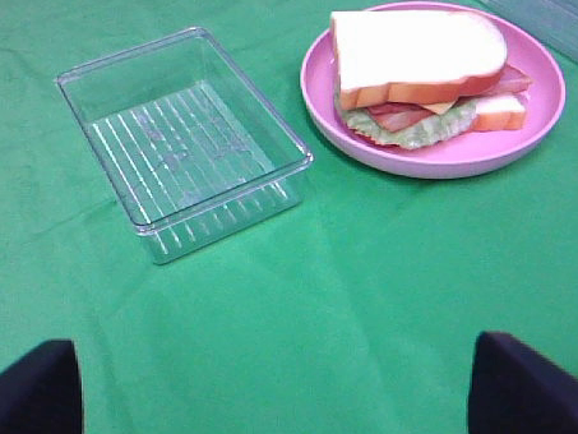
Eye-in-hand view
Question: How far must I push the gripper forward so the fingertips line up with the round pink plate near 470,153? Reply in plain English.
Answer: Around 372 mm forward.

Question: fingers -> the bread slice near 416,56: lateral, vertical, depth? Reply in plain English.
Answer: 118 mm to the right, 13 mm up and 402 mm forward, relative to the hand.

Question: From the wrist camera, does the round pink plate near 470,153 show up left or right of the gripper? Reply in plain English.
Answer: Looks like right.

